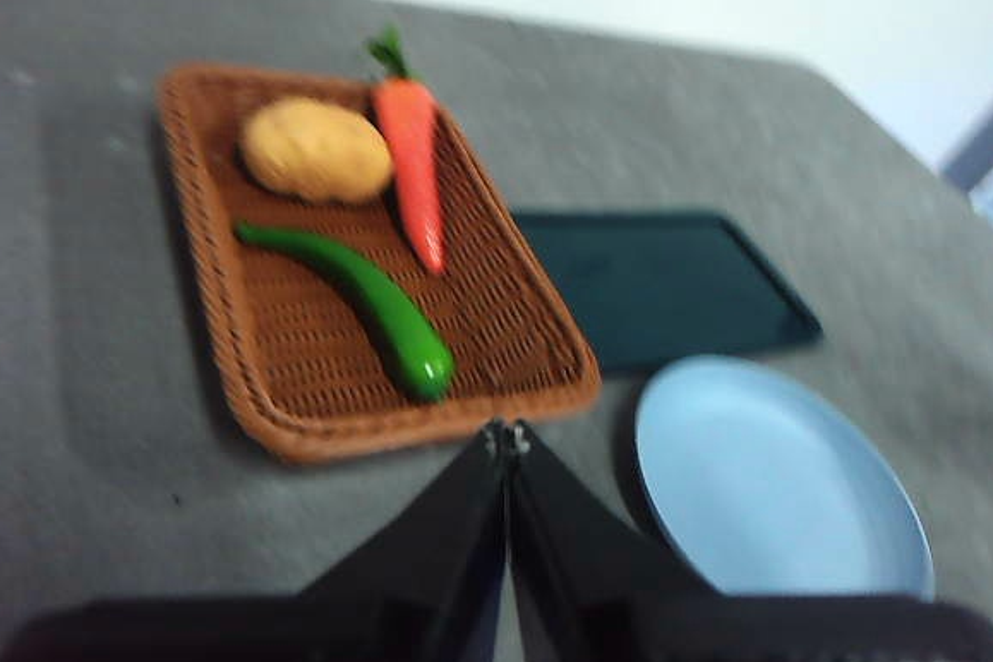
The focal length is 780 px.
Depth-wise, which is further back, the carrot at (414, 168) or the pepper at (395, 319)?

carrot

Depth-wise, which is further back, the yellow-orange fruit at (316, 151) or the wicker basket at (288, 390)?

yellow-orange fruit

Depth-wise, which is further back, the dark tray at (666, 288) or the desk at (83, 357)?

dark tray

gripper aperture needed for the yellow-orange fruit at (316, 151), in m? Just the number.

0.065

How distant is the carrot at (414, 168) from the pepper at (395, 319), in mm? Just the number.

130

